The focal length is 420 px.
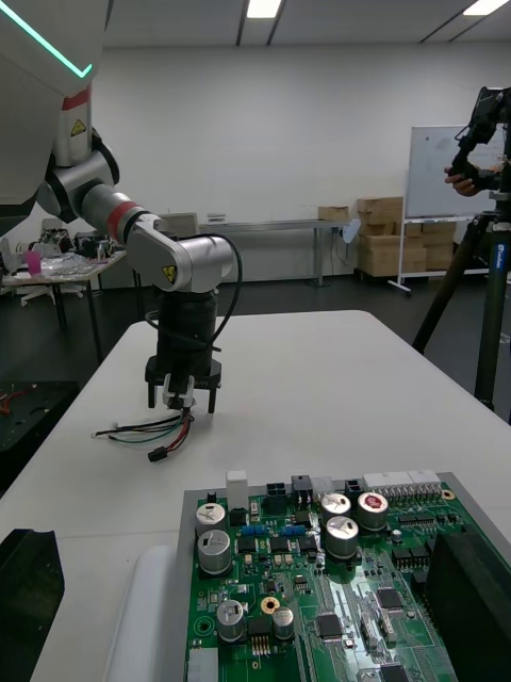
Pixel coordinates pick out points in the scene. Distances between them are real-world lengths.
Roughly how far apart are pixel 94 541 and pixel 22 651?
0.40 meters

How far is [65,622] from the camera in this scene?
346mm

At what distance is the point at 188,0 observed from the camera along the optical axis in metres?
3.80

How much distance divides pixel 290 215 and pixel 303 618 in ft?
16.87

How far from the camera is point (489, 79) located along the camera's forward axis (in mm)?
4774

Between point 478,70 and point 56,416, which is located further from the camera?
point 478,70

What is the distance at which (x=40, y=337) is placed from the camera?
11.930 ft

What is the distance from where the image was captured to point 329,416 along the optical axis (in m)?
0.68

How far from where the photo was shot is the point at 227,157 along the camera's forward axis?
4832 mm

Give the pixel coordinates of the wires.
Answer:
(144, 432)

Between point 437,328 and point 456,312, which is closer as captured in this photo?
point 437,328

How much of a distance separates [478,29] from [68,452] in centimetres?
592.9

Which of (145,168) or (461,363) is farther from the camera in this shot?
(145,168)

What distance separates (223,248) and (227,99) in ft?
15.90

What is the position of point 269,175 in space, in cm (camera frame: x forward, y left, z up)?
(490.4, -23.9, 196.0)

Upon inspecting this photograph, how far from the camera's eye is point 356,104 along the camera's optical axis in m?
4.76

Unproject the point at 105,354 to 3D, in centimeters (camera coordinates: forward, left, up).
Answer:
(320.8, 110.1, -9.3)

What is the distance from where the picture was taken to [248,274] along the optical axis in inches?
209.90
